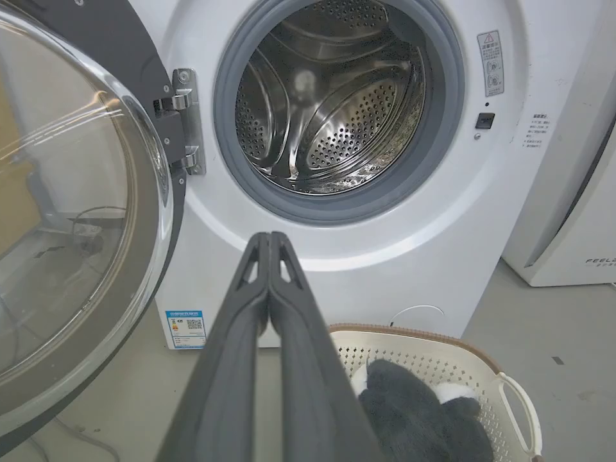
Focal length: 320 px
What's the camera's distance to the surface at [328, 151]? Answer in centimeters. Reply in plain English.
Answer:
The z-distance from the camera to the surface at [328, 151] is 82.7 centimeters.
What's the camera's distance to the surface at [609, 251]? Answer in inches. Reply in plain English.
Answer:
The surface at [609, 251] appears at a camera distance of 32.1 inches.
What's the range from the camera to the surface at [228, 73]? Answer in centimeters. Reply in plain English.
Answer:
Relative to the camera, the surface at [228, 73] sits at a depth of 37.9 centimeters.
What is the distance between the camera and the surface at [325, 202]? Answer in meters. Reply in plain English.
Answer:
From the lens, the surface at [325, 202] is about 0.516 meters away.
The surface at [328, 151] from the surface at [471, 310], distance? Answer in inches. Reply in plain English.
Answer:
The distance separating the surface at [328, 151] and the surface at [471, 310] is roughly 19.2 inches.
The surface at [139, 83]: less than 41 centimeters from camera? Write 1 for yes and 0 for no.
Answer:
1
